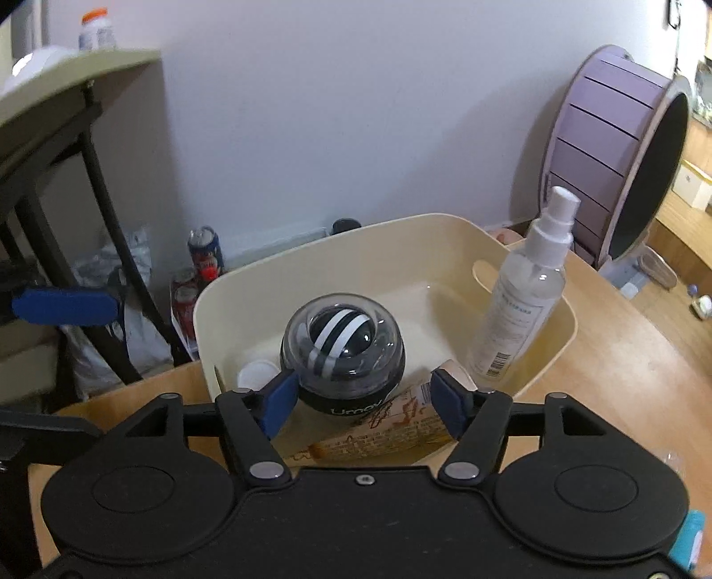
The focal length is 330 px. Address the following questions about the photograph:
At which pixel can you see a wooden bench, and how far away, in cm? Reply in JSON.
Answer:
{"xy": [623, 379], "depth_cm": 21.3}

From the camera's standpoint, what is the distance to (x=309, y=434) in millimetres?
181

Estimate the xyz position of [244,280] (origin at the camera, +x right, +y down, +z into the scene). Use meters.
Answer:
(-0.068, -0.009, 0.180)

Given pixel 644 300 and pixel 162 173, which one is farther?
pixel 644 300

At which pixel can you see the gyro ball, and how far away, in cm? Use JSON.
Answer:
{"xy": [343, 352], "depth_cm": 16.2}

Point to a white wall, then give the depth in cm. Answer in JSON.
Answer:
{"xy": [334, 111], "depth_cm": 61.9}

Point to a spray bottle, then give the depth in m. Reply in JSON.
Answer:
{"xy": [521, 311], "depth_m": 0.158}

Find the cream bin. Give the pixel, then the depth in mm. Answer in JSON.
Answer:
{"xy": [445, 231], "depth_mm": 236}

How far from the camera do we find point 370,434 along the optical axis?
16.0 centimetres

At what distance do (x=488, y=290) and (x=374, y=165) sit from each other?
2.009 ft

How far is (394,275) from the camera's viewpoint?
0.819ft

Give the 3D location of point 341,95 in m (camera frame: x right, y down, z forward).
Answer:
(-0.049, -0.415, 0.599)

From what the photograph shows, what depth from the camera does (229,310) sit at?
18.0cm

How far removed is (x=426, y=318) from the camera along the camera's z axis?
0.252 meters

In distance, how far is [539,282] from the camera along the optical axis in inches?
5.82

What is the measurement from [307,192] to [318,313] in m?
0.613

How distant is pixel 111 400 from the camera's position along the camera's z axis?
18.1 centimetres

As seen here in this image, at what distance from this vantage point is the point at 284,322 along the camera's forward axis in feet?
0.705

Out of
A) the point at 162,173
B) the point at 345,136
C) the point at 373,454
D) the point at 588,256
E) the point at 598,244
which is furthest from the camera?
the point at 588,256

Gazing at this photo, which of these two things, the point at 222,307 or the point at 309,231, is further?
the point at 309,231

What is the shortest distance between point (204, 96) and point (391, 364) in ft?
1.939

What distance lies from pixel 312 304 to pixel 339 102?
0.589 m
